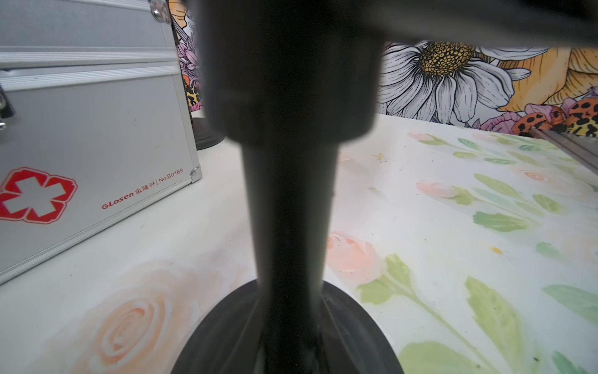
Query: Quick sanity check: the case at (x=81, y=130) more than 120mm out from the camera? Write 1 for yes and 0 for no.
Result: 1
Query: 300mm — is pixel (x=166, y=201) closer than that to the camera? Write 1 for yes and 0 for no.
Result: 1
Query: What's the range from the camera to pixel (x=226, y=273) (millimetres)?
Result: 155mm
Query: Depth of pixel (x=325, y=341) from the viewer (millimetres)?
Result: 65mm
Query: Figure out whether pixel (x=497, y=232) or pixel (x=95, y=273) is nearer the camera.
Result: pixel (x=95, y=273)
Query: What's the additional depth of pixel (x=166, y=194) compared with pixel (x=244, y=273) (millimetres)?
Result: 65mm
